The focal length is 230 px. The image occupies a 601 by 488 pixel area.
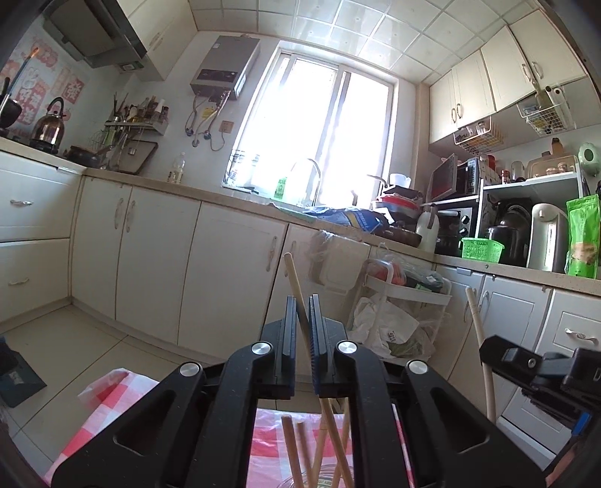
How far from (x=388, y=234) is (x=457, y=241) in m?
0.445

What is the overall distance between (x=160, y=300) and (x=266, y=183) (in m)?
1.003

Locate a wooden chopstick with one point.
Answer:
[297, 289]

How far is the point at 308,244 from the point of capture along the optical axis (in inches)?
36.50

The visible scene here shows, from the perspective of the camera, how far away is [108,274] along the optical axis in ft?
2.714

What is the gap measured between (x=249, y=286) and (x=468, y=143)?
1576 millimetres

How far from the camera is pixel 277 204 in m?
1.440

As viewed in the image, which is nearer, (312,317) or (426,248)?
(312,317)

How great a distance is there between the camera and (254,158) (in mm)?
1498

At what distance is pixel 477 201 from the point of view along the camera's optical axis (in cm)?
95.4

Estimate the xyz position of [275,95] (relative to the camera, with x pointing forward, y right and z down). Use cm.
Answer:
(153.3, -18.0, -116.5)

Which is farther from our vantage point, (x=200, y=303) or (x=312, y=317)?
(x=200, y=303)

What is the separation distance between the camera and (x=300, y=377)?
0.968m

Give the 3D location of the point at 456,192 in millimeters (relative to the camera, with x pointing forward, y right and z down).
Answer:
(1148, 959, -316)

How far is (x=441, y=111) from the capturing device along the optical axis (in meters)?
1.331

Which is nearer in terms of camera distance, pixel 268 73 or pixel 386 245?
pixel 386 245

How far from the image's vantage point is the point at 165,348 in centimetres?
89.3

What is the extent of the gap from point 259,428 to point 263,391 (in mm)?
278
